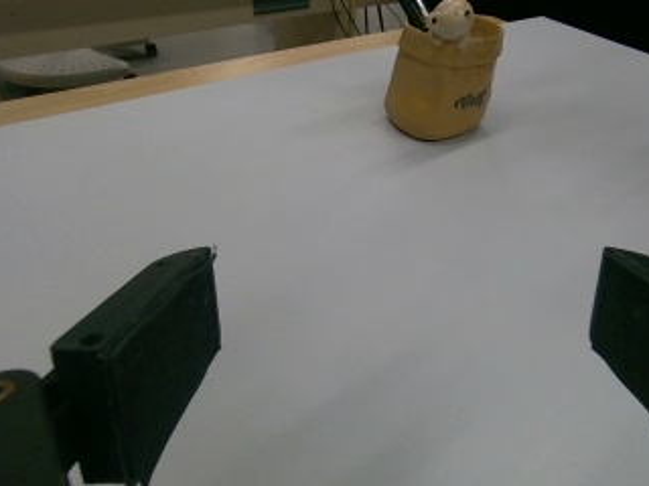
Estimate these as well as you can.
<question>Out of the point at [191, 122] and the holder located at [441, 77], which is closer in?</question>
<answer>Measured from the camera, the closer of the point at [191, 122] and the holder located at [441, 77] is the holder located at [441, 77].</answer>
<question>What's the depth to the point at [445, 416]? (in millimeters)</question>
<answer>The point at [445, 416] appears at a camera distance of 179 mm.</answer>
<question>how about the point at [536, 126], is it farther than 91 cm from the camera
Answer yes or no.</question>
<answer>No.</answer>
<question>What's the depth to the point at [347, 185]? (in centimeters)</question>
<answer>The point at [347, 185] is at a depth of 30.1 cm.</answer>
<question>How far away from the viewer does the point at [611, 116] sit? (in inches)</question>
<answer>In camera coordinates, the point at [611, 116] has a depth of 15.2 in.</answer>
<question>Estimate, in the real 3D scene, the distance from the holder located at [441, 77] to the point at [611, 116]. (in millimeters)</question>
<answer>Straight-line distance, the holder located at [441, 77] to the point at [611, 116]: 198 mm.</answer>
